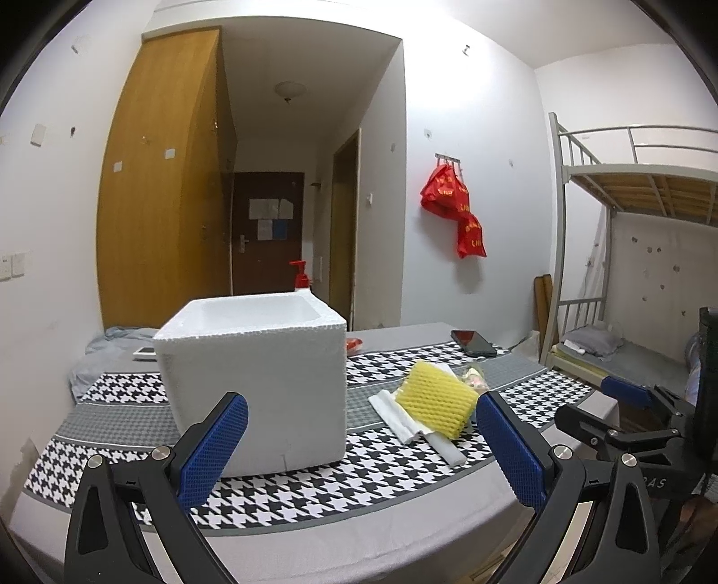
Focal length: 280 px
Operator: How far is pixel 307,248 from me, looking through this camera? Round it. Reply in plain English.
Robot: The depth is 397 cm.
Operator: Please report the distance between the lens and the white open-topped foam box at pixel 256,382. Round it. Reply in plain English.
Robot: 22 cm.
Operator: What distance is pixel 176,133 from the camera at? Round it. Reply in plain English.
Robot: 104 cm from the camera.
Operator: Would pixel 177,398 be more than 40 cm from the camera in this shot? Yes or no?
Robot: no
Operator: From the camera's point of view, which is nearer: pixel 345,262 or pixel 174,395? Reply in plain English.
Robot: Closer: pixel 174,395
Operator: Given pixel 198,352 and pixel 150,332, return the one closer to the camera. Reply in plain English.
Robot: Pixel 198,352.
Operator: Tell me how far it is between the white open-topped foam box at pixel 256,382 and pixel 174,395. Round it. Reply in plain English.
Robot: About 8 cm apart.
